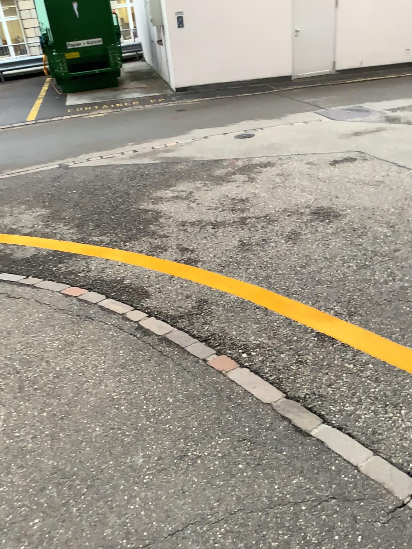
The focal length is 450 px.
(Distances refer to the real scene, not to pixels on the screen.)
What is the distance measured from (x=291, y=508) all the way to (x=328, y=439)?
12.8 inches

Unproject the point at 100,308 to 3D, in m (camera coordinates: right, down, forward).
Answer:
(-0.63, 0.24, 2.73)

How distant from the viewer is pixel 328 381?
2.04 metres

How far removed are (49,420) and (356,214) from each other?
2773mm

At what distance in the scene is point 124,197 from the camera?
4.65m

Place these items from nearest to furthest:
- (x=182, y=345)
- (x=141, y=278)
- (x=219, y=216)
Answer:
(x=182, y=345) < (x=141, y=278) < (x=219, y=216)

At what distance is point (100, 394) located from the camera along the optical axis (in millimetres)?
2068

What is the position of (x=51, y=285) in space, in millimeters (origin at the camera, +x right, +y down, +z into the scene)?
(-1038, 113, 3068)

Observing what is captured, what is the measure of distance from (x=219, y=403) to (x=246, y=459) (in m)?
0.31

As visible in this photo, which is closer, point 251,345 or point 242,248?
point 251,345

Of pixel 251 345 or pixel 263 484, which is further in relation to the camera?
pixel 251 345

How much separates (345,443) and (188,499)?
0.62m

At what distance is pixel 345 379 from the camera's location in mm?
2037

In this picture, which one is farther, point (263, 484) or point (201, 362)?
point (201, 362)

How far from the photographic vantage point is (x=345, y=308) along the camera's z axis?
2.50 m

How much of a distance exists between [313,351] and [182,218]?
81.6 inches

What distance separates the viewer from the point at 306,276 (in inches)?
112

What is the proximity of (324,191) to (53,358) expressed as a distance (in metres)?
2.94

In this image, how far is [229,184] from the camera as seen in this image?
15.4ft

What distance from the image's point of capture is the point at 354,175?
179 inches

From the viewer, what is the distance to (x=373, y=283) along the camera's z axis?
271cm

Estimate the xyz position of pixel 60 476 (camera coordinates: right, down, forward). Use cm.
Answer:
(-54, 78, 170)

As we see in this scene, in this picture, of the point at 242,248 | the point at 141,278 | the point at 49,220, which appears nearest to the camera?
the point at 141,278
